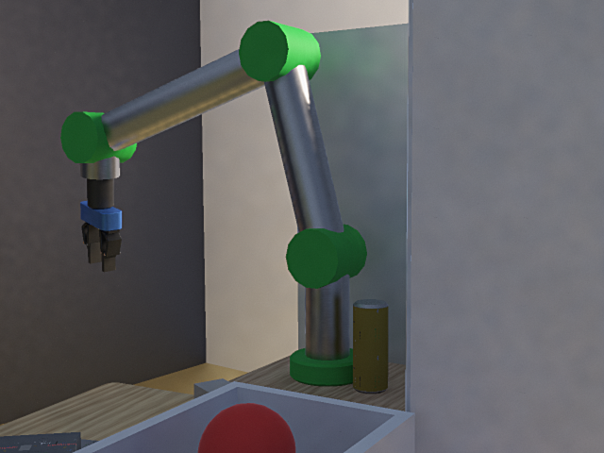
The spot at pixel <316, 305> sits 119.2 cm from the camera.
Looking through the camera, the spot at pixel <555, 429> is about 69.1 cm away.
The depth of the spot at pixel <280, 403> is 75.3 cm.
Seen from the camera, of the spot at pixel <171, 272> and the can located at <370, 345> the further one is the spot at pixel <171, 272>.
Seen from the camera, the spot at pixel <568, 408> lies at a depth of 68.7 cm.
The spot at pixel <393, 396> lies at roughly 112.6 cm from the camera.
